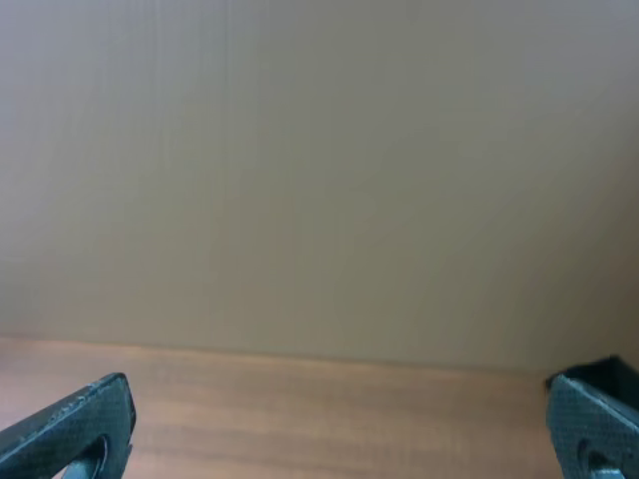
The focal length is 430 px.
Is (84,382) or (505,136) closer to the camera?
(505,136)

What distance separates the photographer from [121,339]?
71.1 cm

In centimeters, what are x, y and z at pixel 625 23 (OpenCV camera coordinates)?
(36.2, -25.7, 48.1)

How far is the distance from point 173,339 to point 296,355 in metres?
0.196

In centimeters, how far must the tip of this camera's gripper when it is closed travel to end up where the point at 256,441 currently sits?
43.2

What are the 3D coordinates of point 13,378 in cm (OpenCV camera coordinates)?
(-41.5, 19.0, 61.5)

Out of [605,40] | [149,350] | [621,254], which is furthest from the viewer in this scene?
[149,350]

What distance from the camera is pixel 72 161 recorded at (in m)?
0.646

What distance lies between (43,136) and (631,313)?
873 mm

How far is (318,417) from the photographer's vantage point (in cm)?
51.8

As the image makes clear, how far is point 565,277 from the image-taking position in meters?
0.575

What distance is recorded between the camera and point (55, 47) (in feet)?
1.989

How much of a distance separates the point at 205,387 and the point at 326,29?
1.605 ft

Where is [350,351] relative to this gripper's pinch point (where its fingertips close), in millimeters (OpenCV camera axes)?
(42, 136, 559)

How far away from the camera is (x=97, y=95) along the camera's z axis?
614 mm

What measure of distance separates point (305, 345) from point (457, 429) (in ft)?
0.841

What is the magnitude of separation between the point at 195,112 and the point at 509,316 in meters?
0.523

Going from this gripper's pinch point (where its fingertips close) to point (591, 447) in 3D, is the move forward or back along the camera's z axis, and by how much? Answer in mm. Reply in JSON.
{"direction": "back", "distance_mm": 18}

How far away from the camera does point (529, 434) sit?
0.478 meters

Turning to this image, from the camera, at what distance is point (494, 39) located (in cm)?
50.9

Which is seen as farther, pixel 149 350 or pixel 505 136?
pixel 149 350

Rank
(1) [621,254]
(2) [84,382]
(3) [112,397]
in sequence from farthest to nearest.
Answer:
(2) [84,382] > (1) [621,254] > (3) [112,397]

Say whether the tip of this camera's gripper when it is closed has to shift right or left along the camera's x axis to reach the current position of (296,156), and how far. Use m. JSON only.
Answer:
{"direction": "left", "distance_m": 0.037}

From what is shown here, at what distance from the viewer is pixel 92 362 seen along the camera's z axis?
0.654 meters

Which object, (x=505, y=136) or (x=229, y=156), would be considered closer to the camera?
(x=505, y=136)

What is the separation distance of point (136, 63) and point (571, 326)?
0.704 metres

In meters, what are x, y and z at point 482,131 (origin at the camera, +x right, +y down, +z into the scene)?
(0.211, -0.140, 0.542)
